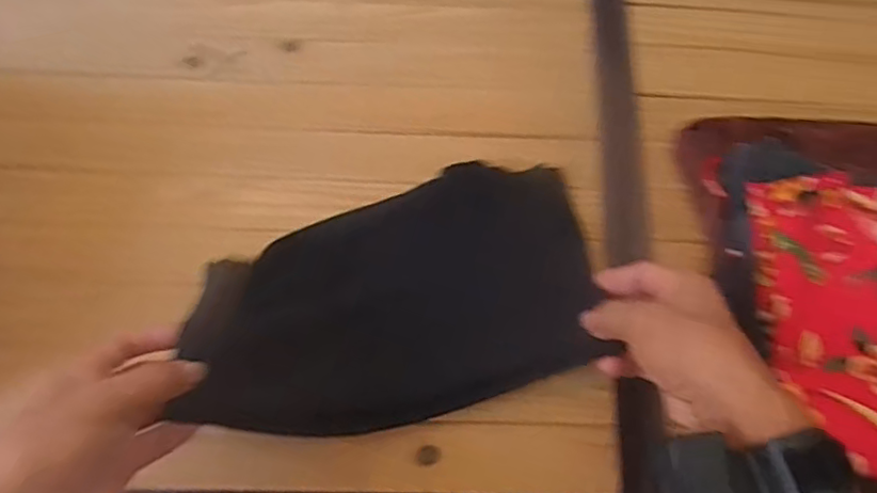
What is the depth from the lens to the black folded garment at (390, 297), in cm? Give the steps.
Edges: (160, 420), (591, 265)
Actual span across the line of sight ~ 34.6 cm
Apparent span = sqrt((591 - 160)**2 + (420 - 265)**2) = 458 px
Focal length ~ 640 px
Depth = focal length * actual span / apparent span = 640 * 34.6 / 458 = 48.3 cm
